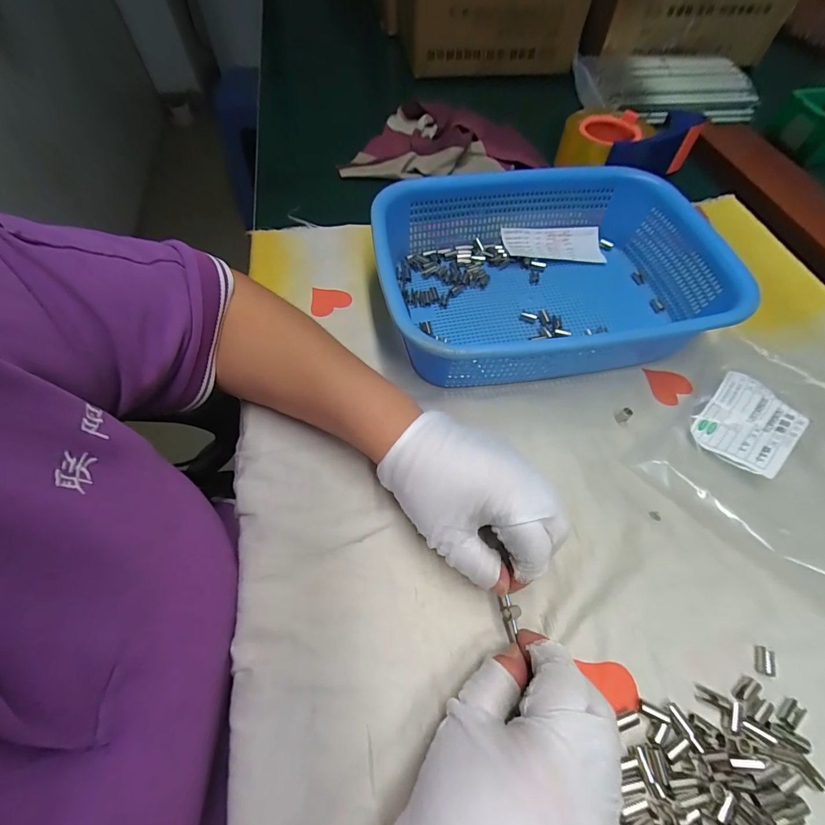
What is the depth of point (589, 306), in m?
0.31
